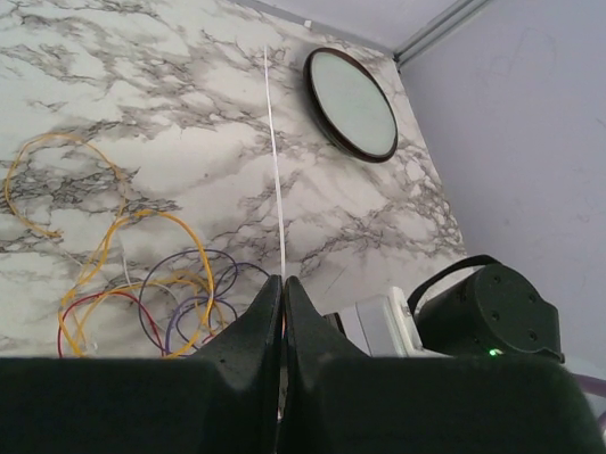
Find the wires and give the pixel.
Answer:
[153,282]

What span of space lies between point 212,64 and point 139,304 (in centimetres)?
32.7

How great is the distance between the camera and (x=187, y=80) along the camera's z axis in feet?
1.729

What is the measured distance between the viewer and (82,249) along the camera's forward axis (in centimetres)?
37.9

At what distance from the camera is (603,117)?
731mm

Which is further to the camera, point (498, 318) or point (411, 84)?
point (411, 84)

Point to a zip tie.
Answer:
(276, 167)

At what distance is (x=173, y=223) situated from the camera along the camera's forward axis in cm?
44.7

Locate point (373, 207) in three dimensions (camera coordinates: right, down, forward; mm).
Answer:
(106, -29, 681)

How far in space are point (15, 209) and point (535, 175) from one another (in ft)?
2.617

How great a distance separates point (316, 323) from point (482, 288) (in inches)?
7.64

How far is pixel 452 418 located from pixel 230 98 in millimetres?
571

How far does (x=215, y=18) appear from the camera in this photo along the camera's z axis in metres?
0.602

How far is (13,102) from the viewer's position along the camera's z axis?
1.258 feet

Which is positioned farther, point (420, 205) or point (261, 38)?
point (420, 205)

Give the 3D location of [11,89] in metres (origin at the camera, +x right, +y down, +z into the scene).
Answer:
(-0.260, -0.123, 0.387)

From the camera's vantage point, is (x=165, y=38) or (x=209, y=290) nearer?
(x=209, y=290)

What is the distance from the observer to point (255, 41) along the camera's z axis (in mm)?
640

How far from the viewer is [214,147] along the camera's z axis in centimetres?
51.8
